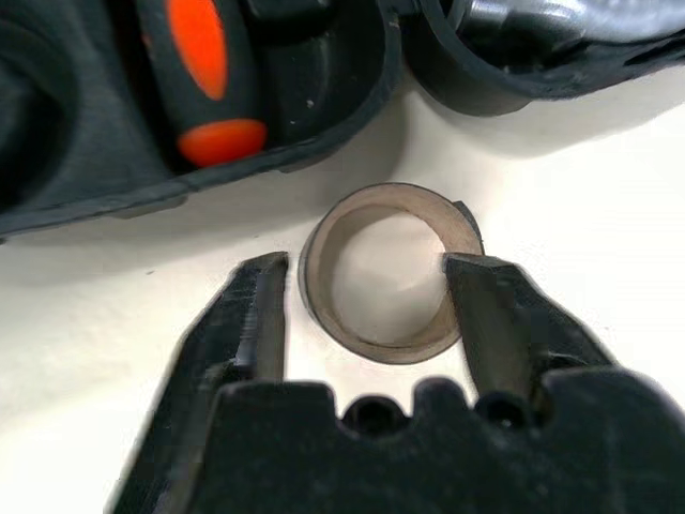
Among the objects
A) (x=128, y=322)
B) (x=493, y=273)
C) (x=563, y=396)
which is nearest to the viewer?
(x=563, y=396)

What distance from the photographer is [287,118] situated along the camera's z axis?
119 mm

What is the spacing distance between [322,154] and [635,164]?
10.8cm

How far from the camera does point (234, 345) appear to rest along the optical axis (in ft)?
0.220

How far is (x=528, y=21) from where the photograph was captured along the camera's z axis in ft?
0.416

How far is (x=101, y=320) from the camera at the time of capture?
110mm

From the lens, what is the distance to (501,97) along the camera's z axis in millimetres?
125

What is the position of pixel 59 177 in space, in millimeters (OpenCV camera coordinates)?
(-62, -16, 92)

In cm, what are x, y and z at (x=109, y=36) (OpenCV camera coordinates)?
(-5.5, -5.1, 10.0)

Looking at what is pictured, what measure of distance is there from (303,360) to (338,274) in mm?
27

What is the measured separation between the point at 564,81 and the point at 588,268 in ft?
0.190

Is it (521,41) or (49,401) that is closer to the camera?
(49,401)

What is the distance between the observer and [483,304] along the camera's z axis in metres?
0.088

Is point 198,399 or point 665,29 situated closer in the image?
point 198,399

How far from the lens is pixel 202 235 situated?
115mm

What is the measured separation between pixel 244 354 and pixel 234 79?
0.069m

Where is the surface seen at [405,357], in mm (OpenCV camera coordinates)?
(18, 30, 120)

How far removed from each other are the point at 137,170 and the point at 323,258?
0.053 meters

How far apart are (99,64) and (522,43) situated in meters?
0.120

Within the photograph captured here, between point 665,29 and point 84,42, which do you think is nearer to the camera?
point 84,42

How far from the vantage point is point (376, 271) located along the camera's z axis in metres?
0.129

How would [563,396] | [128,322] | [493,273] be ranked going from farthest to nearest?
[128,322] > [493,273] > [563,396]

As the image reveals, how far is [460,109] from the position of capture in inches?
5.28
